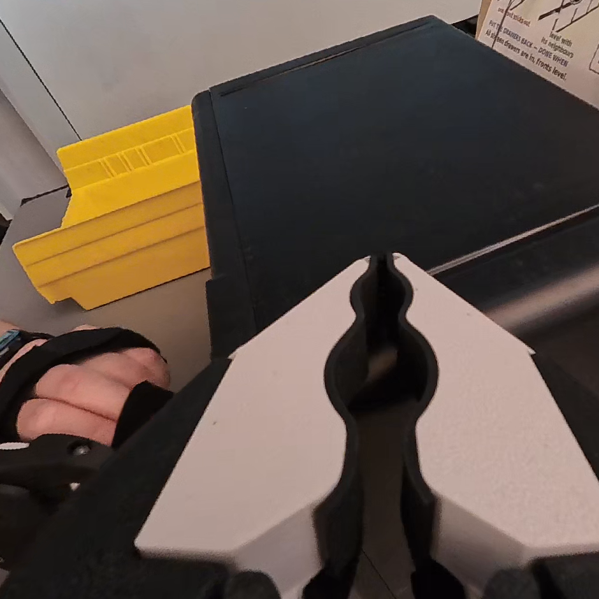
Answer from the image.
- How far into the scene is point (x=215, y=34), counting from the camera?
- 108.3 inches.
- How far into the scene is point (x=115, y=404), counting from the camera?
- 10.6 inches.
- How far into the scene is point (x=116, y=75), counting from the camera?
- 111.2 inches.
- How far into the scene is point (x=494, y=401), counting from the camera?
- 3.2 inches.
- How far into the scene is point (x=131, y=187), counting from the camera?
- 27.8 inches.
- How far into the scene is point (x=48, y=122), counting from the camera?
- 109.6 inches.
